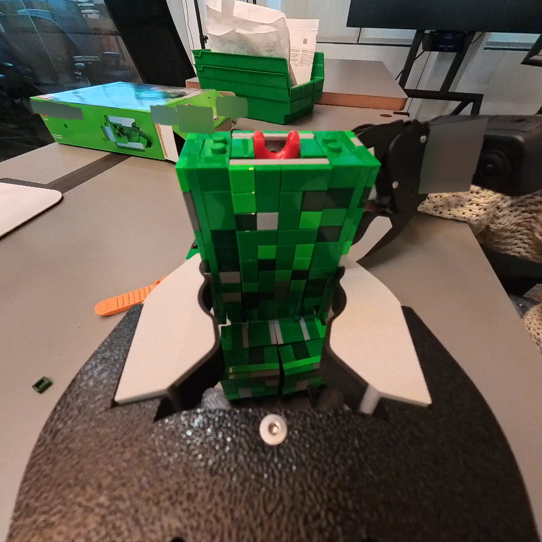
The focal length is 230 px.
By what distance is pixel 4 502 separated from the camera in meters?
0.119

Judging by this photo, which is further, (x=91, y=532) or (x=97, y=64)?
(x=97, y=64)

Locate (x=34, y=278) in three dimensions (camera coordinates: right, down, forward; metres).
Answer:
(-0.231, 0.008, 0.223)

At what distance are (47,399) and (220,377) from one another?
159mm

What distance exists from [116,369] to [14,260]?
28.7 centimetres

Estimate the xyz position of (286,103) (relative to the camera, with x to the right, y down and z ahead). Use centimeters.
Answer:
(3.8, -40.3, 54.6)

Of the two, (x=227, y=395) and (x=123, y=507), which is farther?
(x=227, y=395)

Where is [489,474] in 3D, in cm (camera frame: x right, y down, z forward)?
(4.5, 4.2, 4.6)

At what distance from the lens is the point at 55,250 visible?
0.825 ft

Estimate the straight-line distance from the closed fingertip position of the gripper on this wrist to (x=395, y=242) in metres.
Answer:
0.201

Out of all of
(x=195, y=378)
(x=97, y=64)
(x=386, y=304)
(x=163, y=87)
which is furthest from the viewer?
(x=97, y=64)

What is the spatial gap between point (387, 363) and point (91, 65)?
4.093 metres

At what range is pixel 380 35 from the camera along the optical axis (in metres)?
2.892

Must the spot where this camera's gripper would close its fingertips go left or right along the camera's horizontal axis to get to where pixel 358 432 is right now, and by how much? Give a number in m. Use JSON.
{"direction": "right", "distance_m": 0.018}

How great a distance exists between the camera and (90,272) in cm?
23.0

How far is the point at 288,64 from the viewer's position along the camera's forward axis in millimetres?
502

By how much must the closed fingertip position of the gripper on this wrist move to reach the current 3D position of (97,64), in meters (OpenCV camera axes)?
(-2.027, -2.397, 2.509)

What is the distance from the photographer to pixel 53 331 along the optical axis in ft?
0.609

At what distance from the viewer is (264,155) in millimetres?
78

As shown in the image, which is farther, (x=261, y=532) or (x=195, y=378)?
(x=195, y=378)

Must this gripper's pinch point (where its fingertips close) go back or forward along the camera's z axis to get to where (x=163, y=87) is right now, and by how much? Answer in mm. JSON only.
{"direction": "forward", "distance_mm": 365}

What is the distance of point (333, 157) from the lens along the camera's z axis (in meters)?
0.075

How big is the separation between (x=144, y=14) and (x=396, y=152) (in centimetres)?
155.5

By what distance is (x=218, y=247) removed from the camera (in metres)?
0.093

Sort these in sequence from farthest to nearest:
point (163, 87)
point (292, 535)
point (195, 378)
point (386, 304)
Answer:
point (163, 87) → point (386, 304) → point (195, 378) → point (292, 535)

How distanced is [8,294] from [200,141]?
0.260 metres

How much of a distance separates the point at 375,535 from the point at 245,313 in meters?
0.100
